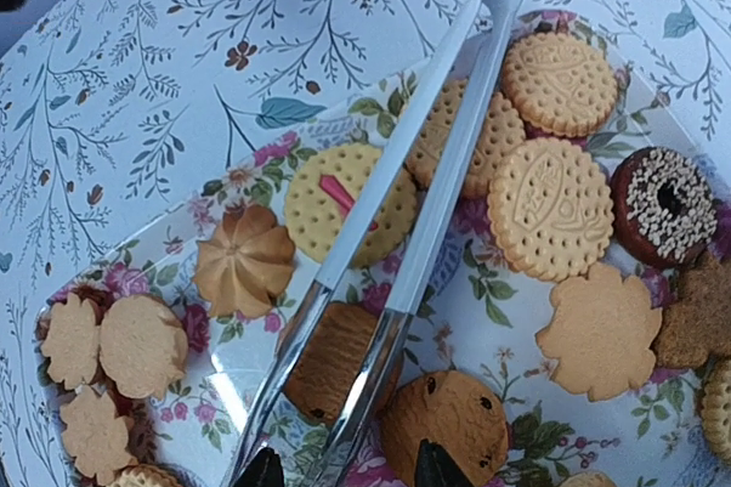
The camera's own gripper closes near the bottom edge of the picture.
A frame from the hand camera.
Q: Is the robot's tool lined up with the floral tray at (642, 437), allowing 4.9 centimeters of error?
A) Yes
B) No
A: B
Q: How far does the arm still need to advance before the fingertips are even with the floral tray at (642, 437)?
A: 0.3 inches
